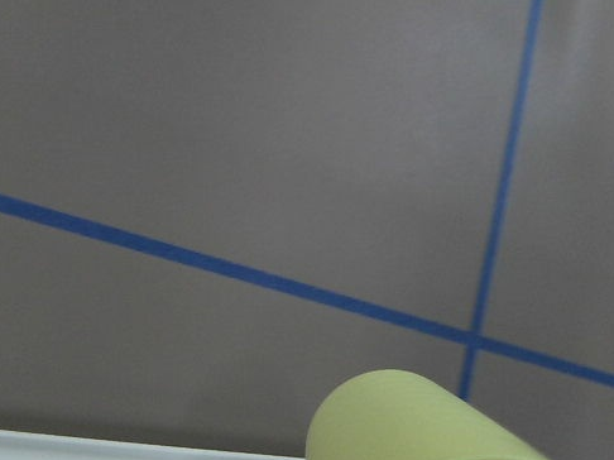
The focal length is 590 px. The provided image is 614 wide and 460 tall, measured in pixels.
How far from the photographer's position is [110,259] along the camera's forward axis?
1.137ft

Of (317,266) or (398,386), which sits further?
(317,266)

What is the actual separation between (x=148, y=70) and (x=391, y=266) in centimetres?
21.0

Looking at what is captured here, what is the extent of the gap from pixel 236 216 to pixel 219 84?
89mm

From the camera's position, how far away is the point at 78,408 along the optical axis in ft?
1.074

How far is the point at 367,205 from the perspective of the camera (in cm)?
42.0

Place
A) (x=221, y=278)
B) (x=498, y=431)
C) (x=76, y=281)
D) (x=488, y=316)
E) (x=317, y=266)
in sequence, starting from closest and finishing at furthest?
(x=498, y=431) → (x=76, y=281) → (x=221, y=278) → (x=317, y=266) → (x=488, y=316)

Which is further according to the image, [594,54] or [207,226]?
[594,54]

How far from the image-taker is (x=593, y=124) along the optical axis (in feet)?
1.688

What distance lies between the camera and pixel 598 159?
1.676 ft

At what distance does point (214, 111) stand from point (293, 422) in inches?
8.22

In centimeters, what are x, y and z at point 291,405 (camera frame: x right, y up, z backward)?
(-1.0, -11.3, -37.7)

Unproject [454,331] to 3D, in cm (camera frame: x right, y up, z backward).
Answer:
(10.7, -7.4, -43.3)

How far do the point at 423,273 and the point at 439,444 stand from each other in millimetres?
284

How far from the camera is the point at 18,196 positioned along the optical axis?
0.332 m

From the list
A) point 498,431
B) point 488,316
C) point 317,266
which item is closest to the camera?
point 498,431

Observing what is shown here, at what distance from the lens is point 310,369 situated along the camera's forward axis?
386 mm

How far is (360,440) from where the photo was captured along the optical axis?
0.163 meters

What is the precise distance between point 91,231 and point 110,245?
0.54 inches

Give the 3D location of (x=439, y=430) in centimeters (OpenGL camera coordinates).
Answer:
(3.5, -5.3, -15.6)

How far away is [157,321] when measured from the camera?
352 mm

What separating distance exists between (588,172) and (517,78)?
99mm

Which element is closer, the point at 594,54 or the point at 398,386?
the point at 398,386
